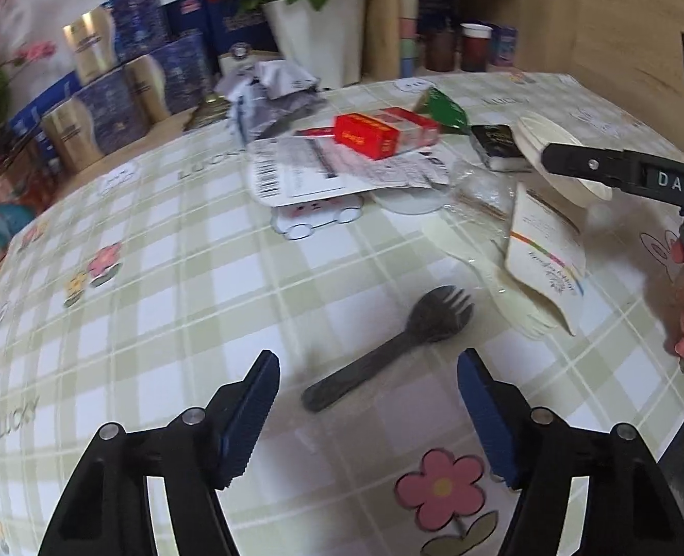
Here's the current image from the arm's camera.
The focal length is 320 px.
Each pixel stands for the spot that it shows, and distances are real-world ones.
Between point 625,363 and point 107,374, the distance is thirteen inches.
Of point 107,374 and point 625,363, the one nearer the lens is point 625,363.
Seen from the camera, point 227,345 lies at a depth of seven inches.
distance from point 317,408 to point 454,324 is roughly three inches
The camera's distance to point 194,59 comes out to nineteen inches.
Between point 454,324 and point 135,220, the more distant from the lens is point 135,220.
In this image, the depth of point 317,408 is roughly six inches.
